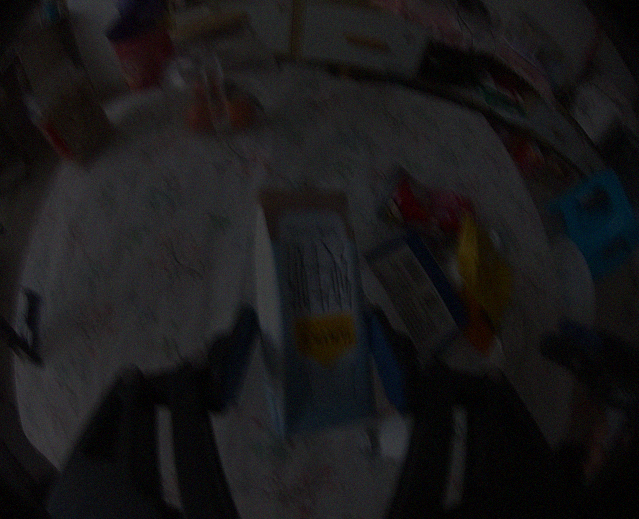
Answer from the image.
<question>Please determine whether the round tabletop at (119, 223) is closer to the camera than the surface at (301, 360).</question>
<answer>no</answer>
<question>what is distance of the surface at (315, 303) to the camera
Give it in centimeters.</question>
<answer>10.5 cm</answer>
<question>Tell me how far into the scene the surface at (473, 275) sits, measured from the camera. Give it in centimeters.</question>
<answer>13.0 cm</answer>
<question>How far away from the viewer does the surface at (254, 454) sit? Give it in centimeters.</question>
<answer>12.5 cm</answer>
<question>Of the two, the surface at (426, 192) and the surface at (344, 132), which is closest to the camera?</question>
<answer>the surface at (426, 192)</answer>
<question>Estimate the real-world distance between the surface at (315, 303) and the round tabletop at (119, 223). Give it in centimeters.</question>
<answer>21.0 cm</answer>
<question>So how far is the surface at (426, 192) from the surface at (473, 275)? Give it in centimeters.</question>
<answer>9.8 cm</answer>
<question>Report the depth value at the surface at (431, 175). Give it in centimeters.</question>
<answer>24.7 cm</answer>
